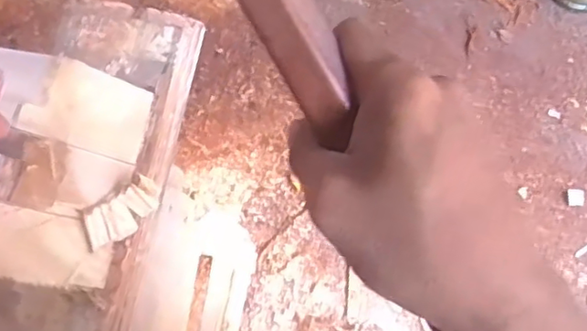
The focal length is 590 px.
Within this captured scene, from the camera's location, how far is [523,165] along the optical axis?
1.34 m

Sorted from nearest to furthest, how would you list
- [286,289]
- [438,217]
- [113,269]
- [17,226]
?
[438,217]
[17,226]
[113,269]
[286,289]

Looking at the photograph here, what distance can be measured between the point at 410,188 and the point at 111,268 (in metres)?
0.36

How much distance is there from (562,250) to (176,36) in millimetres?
1041

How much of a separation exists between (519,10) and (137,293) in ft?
3.91

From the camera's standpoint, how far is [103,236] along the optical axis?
0.50 meters

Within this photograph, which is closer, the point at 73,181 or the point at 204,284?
the point at 73,181

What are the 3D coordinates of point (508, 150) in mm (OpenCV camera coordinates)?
(491, -34, 1330)

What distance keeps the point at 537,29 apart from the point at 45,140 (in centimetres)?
123.1

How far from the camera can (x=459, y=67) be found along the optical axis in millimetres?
1422

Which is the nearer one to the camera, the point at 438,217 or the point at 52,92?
the point at 438,217

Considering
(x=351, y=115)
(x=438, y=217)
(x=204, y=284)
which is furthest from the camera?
(x=204, y=284)

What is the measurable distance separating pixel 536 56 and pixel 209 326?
98.3cm

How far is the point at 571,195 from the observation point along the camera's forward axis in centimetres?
128.8

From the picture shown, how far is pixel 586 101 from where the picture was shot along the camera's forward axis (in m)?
1.34

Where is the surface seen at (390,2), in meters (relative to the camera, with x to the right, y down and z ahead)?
(0.239, -0.401, 1.434)

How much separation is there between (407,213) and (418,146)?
0.02m

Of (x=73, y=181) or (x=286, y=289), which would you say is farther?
(x=286, y=289)

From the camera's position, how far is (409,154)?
0.690ft

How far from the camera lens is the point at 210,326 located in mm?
875

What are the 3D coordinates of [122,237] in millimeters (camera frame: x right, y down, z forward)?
(-142, 60, 508)

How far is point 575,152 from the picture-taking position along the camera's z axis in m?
1.31

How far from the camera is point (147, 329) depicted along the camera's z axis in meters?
0.57
